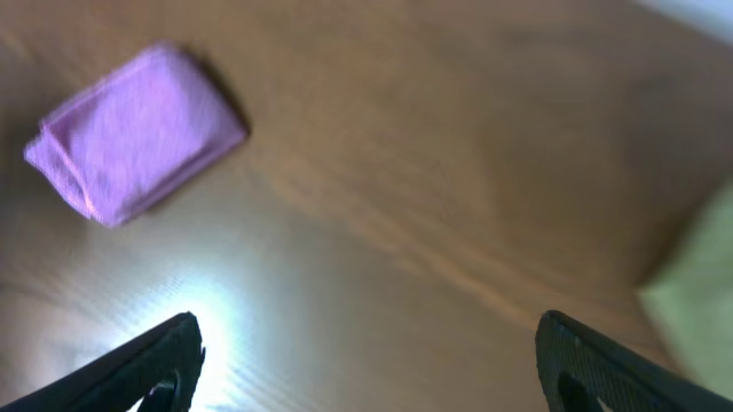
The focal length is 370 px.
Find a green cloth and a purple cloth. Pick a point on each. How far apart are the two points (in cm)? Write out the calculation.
Green cloth: pixel (688, 295), depth ≈ 30.7 cm
Purple cloth: pixel (149, 126), depth ≈ 31.2 cm
Difference in the image plane ≈ 47.5 cm
Depth difference = 31.2 - 30.7 = 0.5 cm
Distance = √(difference in the image plane² + depth difference²) = √(47.5² + 0.5²) = 47.5 cm
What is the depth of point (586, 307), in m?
0.332
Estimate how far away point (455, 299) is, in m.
0.335
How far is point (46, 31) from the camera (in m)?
0.373
